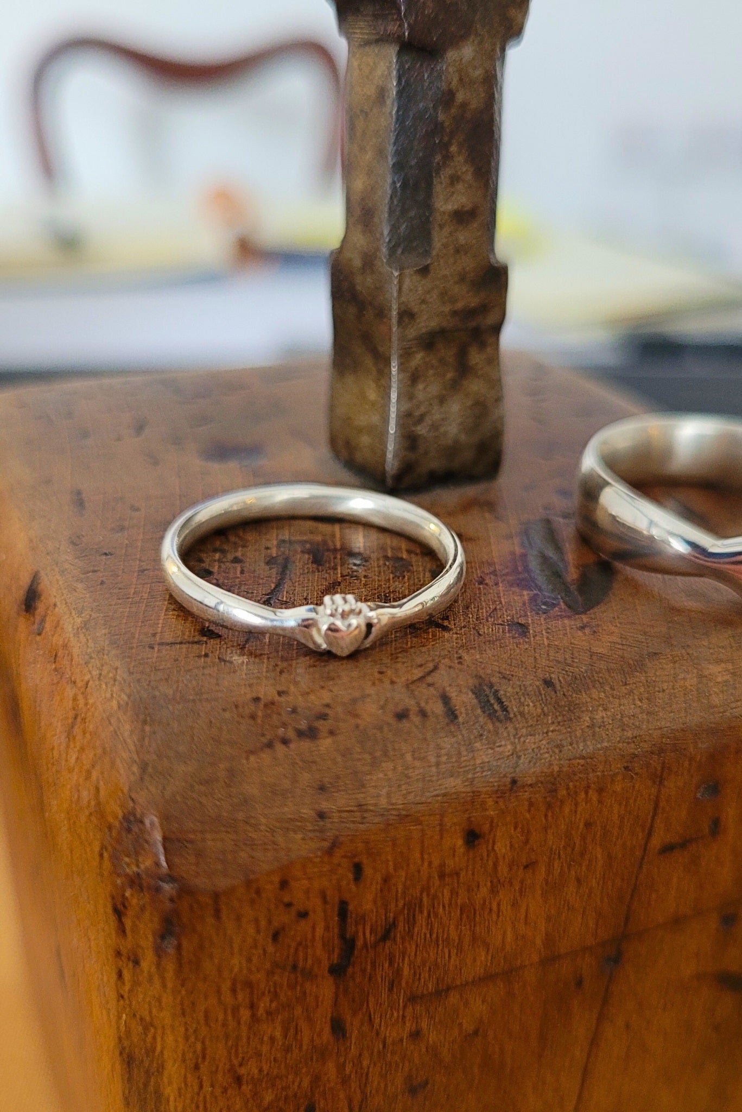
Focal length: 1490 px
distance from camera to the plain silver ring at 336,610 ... 0.092 meters
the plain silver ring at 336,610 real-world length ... 0.020 meters
